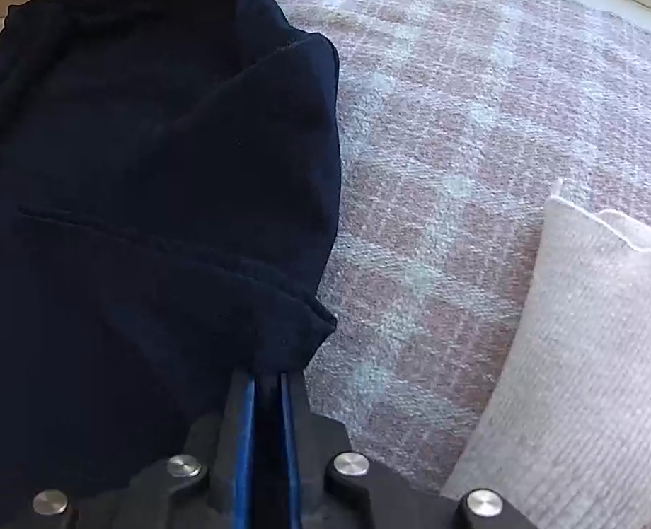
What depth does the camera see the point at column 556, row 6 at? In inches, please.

about 7.6 in

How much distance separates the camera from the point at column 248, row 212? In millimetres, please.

about 149 mm

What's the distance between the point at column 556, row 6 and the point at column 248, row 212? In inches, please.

about 8.4 in

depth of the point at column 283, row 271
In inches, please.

about 5.5 in

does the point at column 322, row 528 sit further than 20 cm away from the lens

no

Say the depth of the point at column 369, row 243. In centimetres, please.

about 16.0 cm

